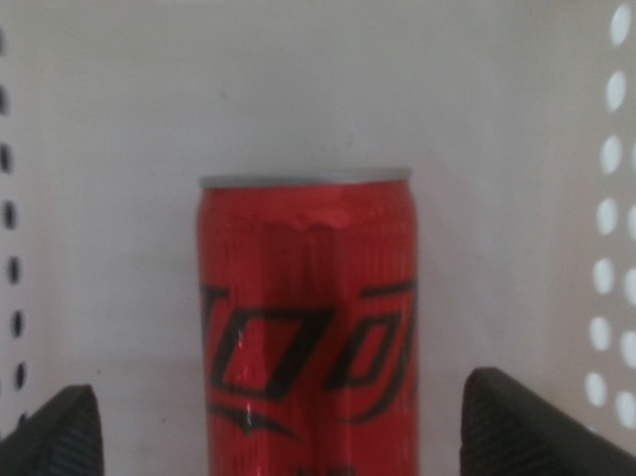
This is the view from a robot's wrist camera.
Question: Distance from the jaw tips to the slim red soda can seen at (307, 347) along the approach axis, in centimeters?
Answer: 3.1 centimeters.

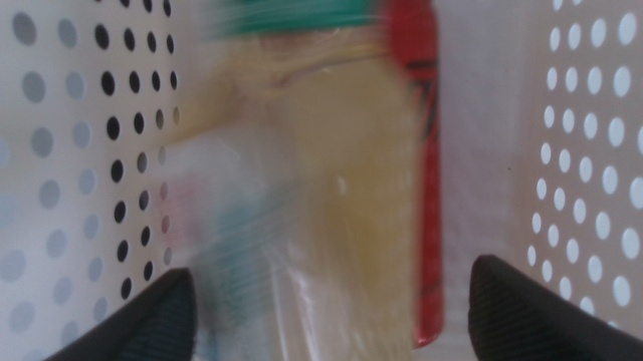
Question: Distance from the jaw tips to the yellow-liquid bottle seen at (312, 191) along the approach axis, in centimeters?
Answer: 10.1 centimeters.

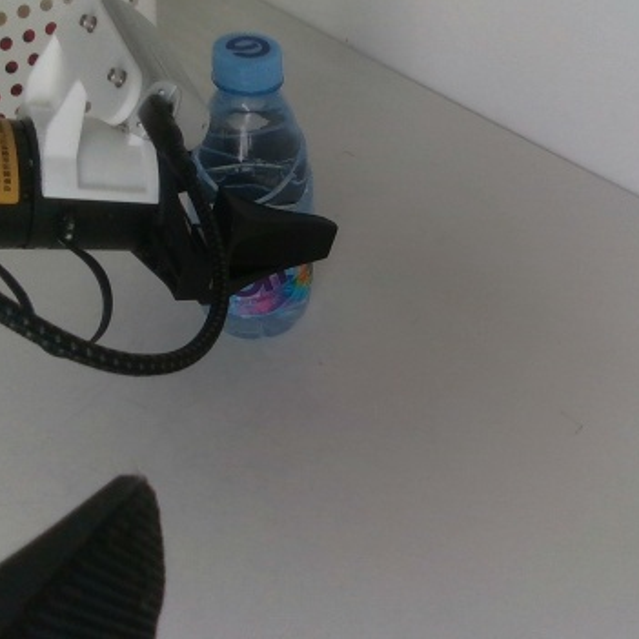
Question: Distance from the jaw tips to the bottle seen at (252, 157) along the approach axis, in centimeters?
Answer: 29.5 centimeters.

